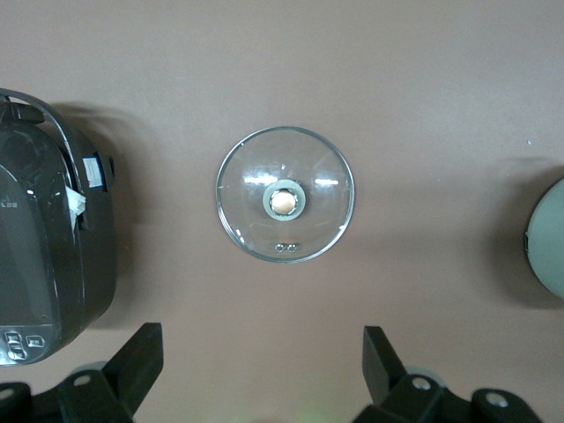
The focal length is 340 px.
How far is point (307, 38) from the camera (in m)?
0.552
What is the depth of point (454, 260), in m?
0.614
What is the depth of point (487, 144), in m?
0.573
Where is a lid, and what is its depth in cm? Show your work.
Position in the image: (285, 189)
Edge pixels: (216, 194), (353, 194)
Size in the image = 353 - 216 = 137 px
Real size ~ 24.0 cm
Distance = focal length * real size / size in the image = 340 * 24.0 / 137 = 59.6 cm
